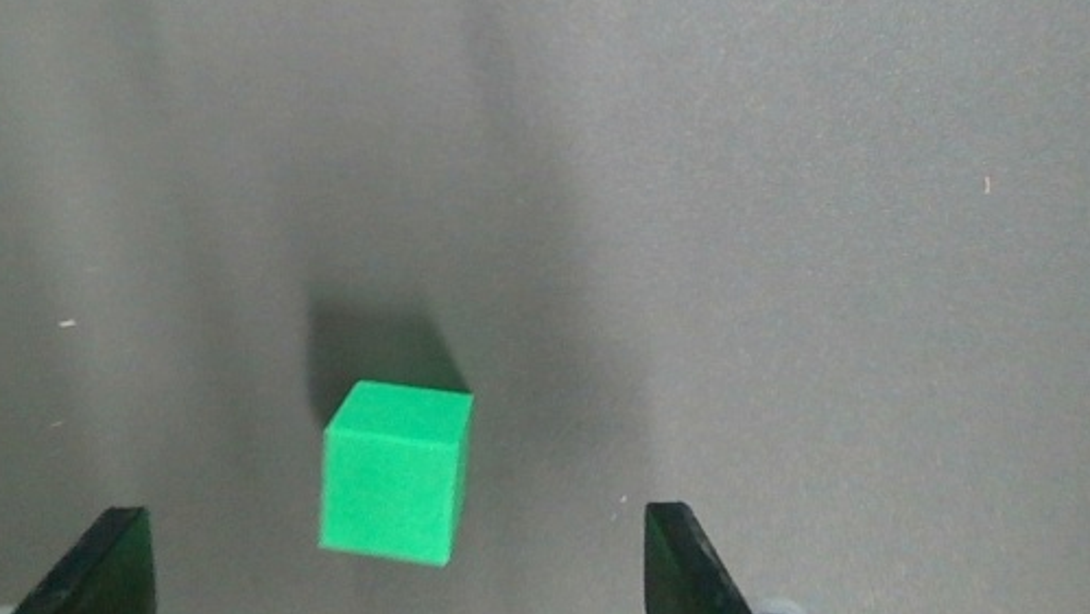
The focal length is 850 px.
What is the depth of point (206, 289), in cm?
25.3
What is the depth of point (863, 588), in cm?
24.6
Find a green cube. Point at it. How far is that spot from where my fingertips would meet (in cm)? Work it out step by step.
Where the fingertips would meet: pixel (401, 561), depth ~ 16.4 cm
Green cube: pixel (396, 438), depth ~ 22.0 cm
Forward = object depth - fingertip depth = 22.0 - 16.4 = 5.6 cm
Right of the fingertips ~ -0.5 cm
Down from the fingertips ~ -1.1 cm
Straight-line distance = sqrt(forward**2 + right**2 + down**2) = sqrt(5.6**2 + (-0.5)**2 + (-1.1)**2) = 5.7 cm
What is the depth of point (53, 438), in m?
0.270
